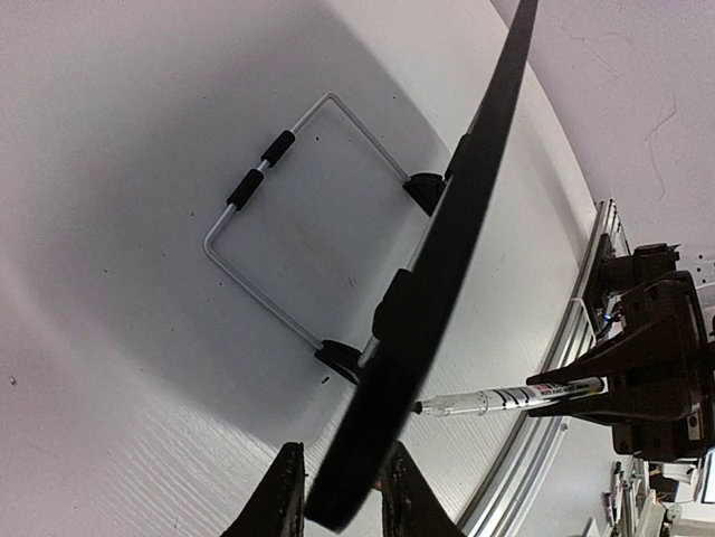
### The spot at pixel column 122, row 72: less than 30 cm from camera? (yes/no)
Yes.

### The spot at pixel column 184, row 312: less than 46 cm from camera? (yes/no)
Yes.

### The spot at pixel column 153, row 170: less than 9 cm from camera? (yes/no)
No.

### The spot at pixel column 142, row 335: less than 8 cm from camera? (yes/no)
No.

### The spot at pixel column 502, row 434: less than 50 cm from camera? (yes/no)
Yes.

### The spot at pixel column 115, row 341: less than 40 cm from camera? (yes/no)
Yes.

